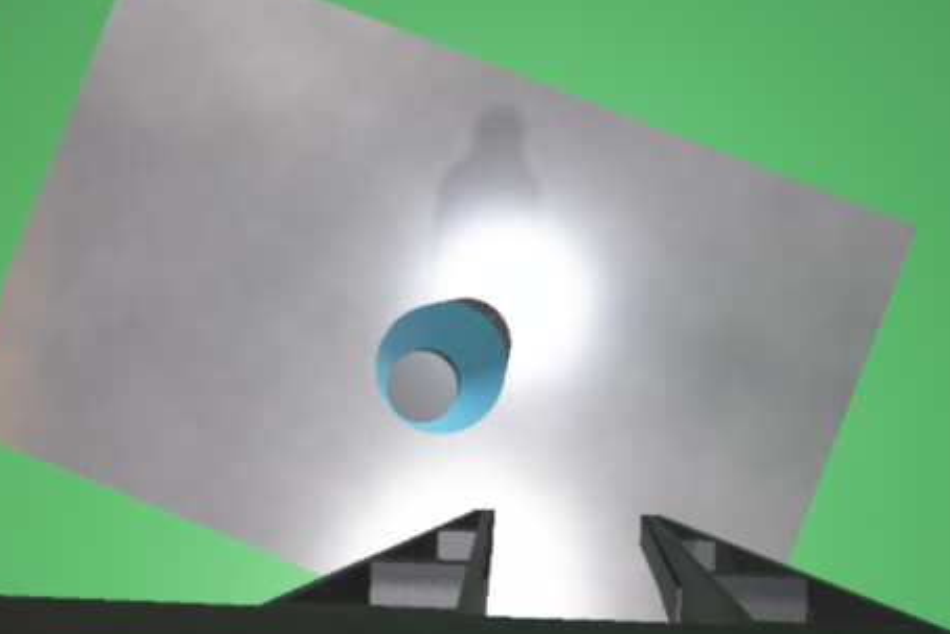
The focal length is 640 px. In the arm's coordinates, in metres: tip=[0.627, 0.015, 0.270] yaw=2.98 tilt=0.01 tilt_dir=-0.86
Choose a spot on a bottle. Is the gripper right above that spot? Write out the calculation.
Bottle: at (434, 373)
Going straight down, the gripper lands at: (539, 344)
Offset right in the picture ≈ -0.047 m
Offset up in the picture ≈ 0.006 m, ignoring height (the point only appears below the landing spot because of the viewpoint)
Picture right, in the arm's axes = (cos(yaw), sin(yaw)) = (cos(2.98), sin(2.98)) = (-0.987, 0.161)
Picture up, in the arm's axes = (-sin(yaw), cos(yaw)) = (-0.161, -0.987)
Move = offset right × picture right + offset up × picture up = -0.047 × (-0.987, 0.161) + 0.006 × (-0.161, -0.987) = (0.045, -0.013) m
New position = tip + move = (0.627, 0.015) + (0.045, -0.013) = (0.672, 0.002) m
Length of the move = √(0.045² + (-0.013)²) = 0.047 m
Lined up (within 0.02 m)? 0.047 ≥ 0.02, so no
